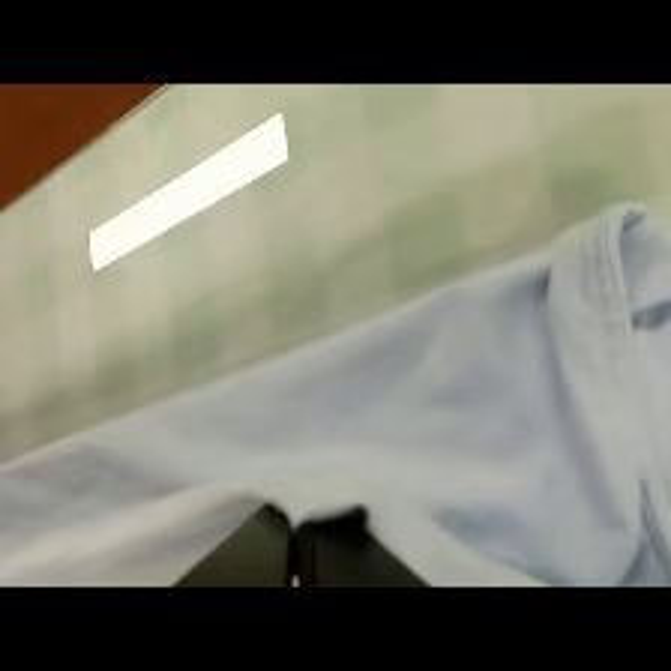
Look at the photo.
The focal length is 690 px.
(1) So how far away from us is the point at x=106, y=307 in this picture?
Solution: 46.9 cm
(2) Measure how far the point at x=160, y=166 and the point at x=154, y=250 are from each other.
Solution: 5.5 cm
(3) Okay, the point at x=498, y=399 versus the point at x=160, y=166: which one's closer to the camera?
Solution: the point at x=498, y=399
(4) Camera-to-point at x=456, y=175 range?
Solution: 31.4 cm
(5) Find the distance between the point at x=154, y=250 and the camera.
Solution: 44.2 cm
